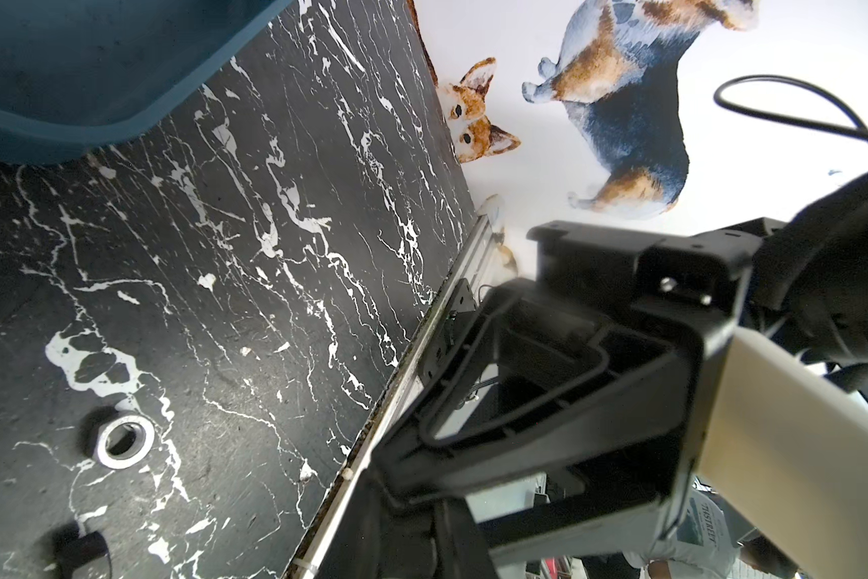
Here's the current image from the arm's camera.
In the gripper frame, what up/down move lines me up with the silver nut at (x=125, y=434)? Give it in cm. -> 5.3 cm down.
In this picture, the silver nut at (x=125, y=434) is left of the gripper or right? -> Left.
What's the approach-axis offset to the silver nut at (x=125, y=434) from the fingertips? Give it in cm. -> 6.4 cm.
